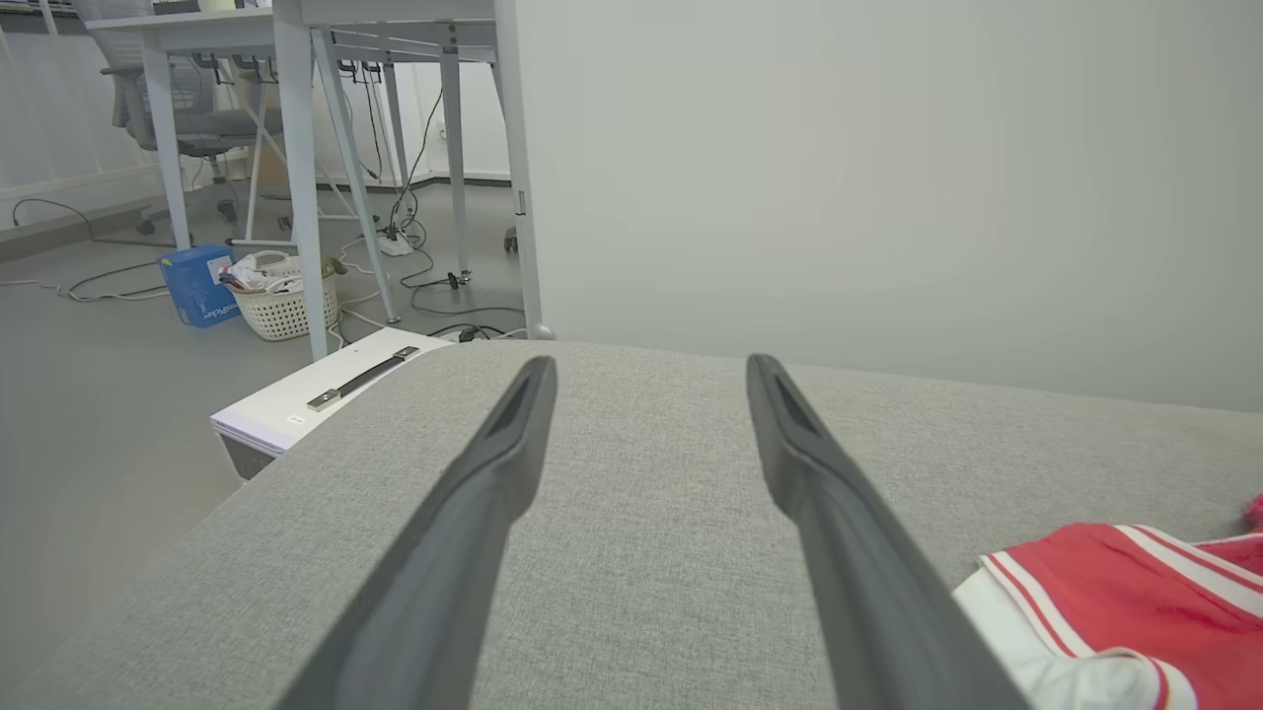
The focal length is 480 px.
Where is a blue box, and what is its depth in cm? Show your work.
Position in the image: (190, 267)
Edges: (191, 247), (214, 324)
Size in pixels = √((214 - 191)² + (324 - 247)²) = 80 px
Actual size ≈ 21.3 cm
Distance from the camera = focal length · actual size / size in pixels = 480 · 21.3 / 80 = 127.8 cm
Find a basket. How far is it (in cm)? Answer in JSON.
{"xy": [273, 312], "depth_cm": 119.6}
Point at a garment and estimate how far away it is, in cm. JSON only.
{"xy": [1116, 609], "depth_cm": 20.8}
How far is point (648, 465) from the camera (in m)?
0.31
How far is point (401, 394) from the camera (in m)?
0.41
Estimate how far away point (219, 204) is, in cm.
214.5
